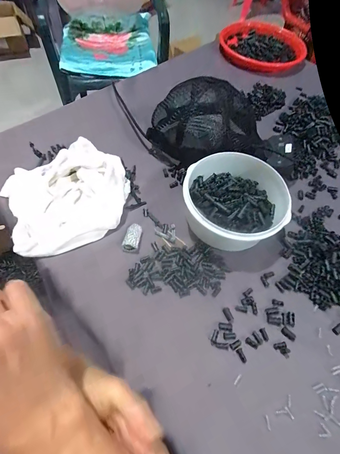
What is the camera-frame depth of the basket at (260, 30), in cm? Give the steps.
Opposite edges: (218, 41), (306, 52)
Actual size across the view ≈ 25.2 cm
Size in the image = √((306 - 218)² + (52 - 41)²) = 89 px
Focal length ≈ 240 px
Distance from the camera = focal length · actual size / size in the image = 240 · 25.2 / 89 = 68.0 cm
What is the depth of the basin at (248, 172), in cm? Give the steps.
Opposite edges: (184, 202), (291, 202)
Actual size across the view ≈ 17.9 cm
Size in the image = 291 - 184 = 107 px
Distance from the camera = focal length · actual size / size in the image = 240 · 17.9 / 107 = 40.1 cm
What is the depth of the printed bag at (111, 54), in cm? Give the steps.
Opposite edges: (59, 58), (156, 53)
Actual size across the view ≈ 38.9 cm
Size in the image = √((156 - 59)² + (58 - 53)²) = 97 px
Distance from the camera = focal length · actual size / size in the image = 240 · 38.9 / 97 = 96.2 cm
